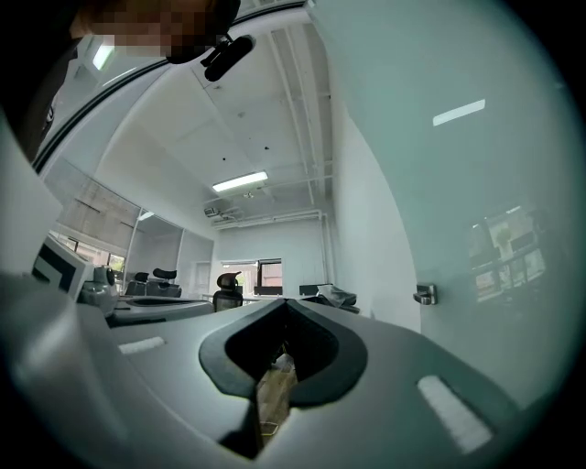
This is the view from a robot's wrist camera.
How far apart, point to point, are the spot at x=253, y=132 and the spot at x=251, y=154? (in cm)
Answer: It comes to 56.3 centimetres.
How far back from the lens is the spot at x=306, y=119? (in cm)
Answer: It's roughly 204.6 centimetres from the lens.
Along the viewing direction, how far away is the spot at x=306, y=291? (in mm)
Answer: The spot at x=306, y=291 sits about 3191 millimetres away.
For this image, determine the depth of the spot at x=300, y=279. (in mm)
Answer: 3486 millimetres.
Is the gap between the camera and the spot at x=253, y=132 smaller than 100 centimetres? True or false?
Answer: false
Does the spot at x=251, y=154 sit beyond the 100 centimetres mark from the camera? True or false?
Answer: true
